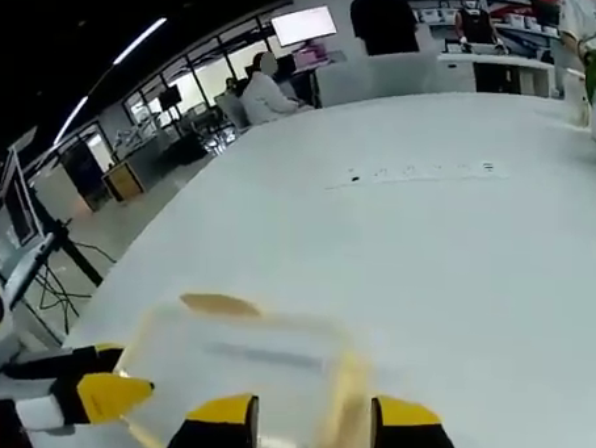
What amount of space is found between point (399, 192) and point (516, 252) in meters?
0.174

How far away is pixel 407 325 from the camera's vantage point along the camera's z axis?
193 mm

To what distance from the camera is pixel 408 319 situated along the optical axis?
0.644ft

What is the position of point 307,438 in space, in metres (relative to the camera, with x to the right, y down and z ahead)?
(0.005, 0.144, 0.145)

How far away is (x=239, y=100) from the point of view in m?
2.060

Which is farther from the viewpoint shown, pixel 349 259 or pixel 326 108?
pixel 326 108

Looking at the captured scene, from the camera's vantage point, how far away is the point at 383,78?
0.809 meters

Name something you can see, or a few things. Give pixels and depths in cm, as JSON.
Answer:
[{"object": "box", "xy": [250, 375], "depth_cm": 20.3}]

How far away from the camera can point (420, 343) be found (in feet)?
0.577

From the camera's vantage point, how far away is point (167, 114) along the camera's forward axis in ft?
13.273

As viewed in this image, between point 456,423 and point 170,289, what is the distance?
362mm

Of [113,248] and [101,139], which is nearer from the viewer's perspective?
[113,248]

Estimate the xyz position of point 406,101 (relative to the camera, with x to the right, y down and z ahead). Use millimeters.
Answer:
(325, -388, 745)

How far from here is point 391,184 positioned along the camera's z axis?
367mm

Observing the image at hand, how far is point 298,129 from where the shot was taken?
2.603ft

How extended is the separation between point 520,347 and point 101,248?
3422mm

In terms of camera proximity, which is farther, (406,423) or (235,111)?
(235,111)

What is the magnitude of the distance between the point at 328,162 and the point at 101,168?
5558mm
